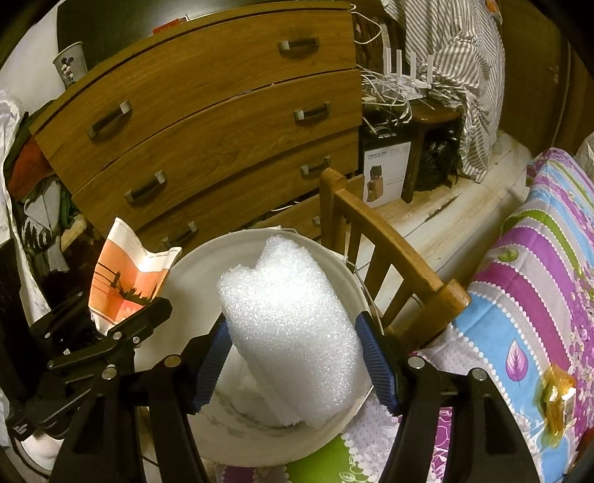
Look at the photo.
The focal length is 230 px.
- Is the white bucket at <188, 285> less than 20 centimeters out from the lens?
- no
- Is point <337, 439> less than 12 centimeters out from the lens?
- no
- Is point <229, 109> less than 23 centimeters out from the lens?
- no
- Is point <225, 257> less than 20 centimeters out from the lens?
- no
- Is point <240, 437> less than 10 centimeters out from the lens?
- no
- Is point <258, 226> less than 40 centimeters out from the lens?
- no
